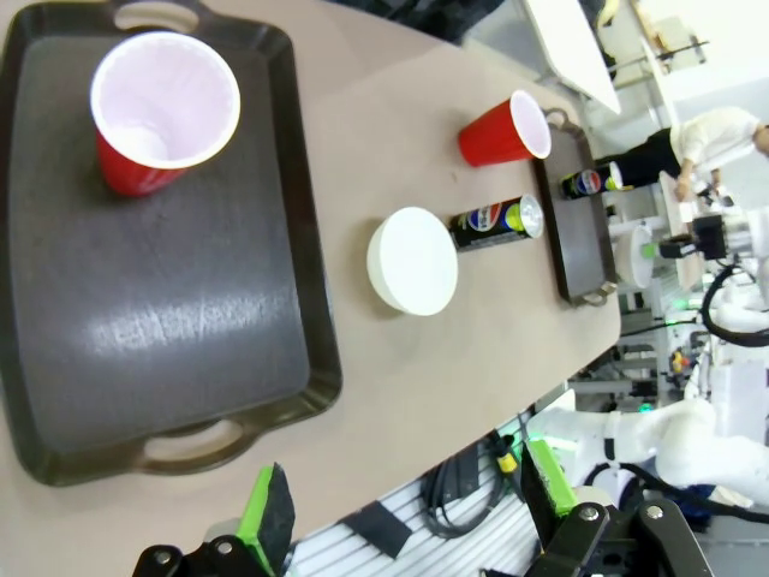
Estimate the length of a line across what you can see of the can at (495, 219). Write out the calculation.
True span ≈ 4.9 cm
Edges: (493, 204), (500, 243)
Span in the image = √((500 − 493)² + (243 − 204)²) = 40 px
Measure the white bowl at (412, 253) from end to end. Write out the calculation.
True span ≈ 11.0 cm
Edges: (412, 207), (412, 313)
Span in the image = 313 − 207 = 106 px
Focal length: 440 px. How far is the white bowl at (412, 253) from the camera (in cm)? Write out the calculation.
Distance from the camera = focal length × true span / span in the image = 440 × 11.0 / 106 = 45.7 cm
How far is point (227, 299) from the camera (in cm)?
35.2
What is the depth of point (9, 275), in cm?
23.0
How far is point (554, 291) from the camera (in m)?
0.746
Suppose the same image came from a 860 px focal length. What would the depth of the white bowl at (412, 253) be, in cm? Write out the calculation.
Distance from the camera = focal length × true span / span in the image = 860 × 11.0 / 106 = 89.2 cm
